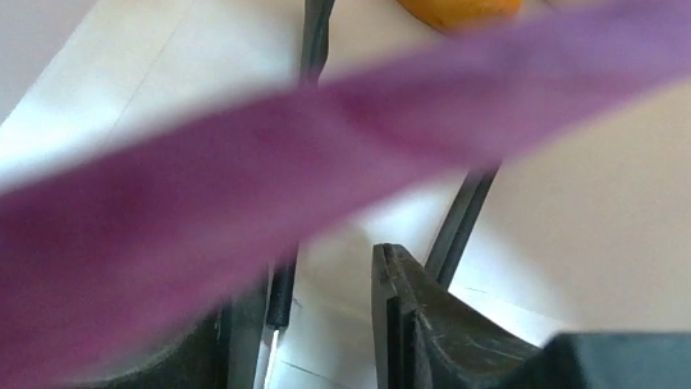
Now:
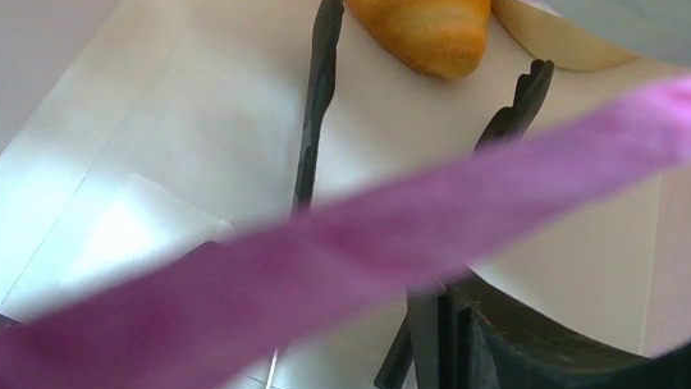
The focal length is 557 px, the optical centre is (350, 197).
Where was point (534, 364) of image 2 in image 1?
on the gripper
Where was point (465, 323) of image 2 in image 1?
on the gripper
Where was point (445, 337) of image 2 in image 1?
on the gripper
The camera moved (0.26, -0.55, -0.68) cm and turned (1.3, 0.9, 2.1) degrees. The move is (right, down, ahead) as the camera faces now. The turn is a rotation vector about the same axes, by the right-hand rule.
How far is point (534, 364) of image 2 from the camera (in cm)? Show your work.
Same point in image 1: it moves with the camera, so can't triangulate
Depth by eye ≈ 6.7 cm
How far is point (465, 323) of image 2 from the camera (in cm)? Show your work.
Same point in image 1: it moves with the camera, so can't triangulate
Depth by eye ≈ 9.4 cm
